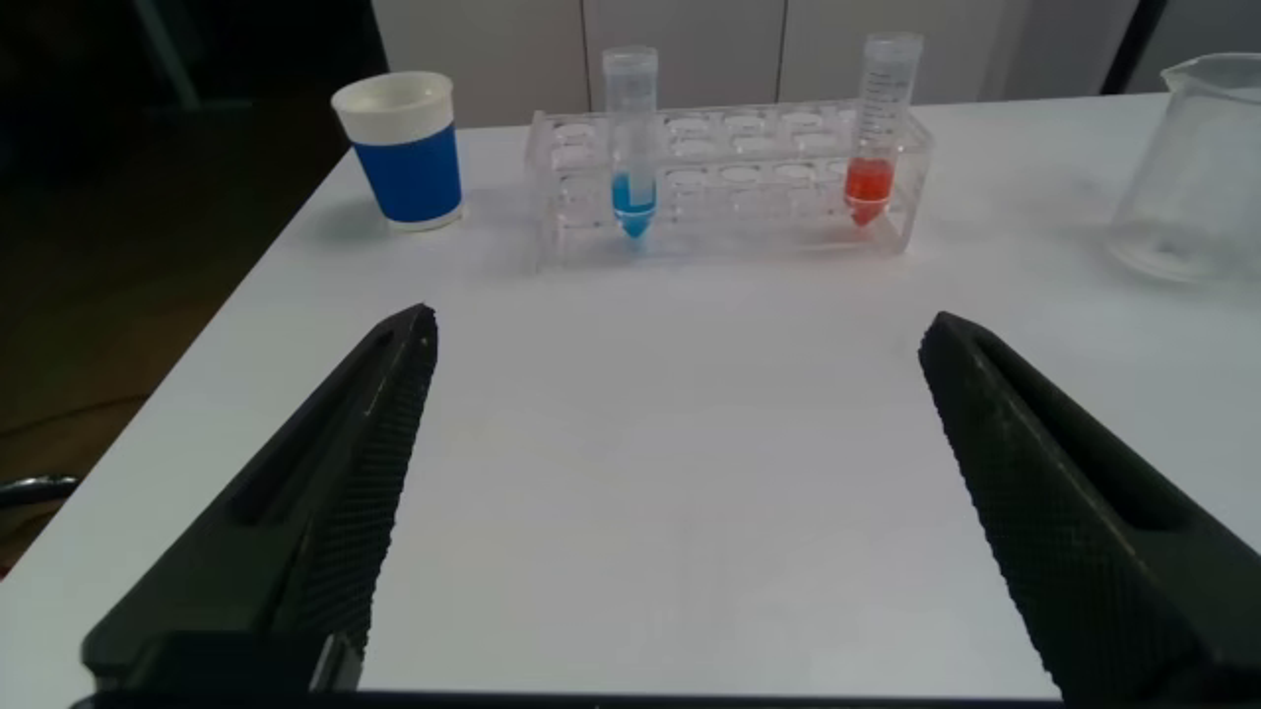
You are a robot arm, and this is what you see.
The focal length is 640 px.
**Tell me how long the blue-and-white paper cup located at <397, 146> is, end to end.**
10.8 cm

